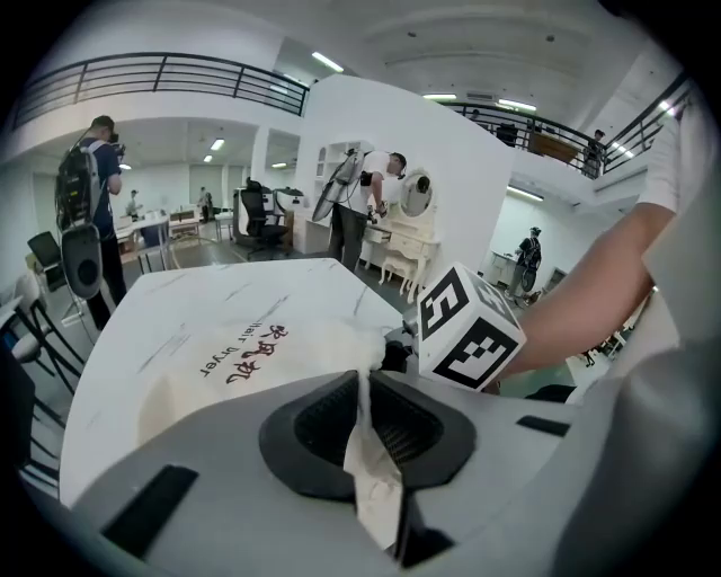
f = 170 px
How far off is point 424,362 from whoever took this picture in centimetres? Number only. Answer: 11
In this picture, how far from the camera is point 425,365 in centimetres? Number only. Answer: 11
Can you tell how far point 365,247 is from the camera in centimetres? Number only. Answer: 269
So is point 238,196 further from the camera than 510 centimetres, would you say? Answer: no
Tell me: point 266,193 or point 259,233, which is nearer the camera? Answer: point 259,233
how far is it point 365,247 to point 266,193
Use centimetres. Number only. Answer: 200
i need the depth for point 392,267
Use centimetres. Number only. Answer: 233
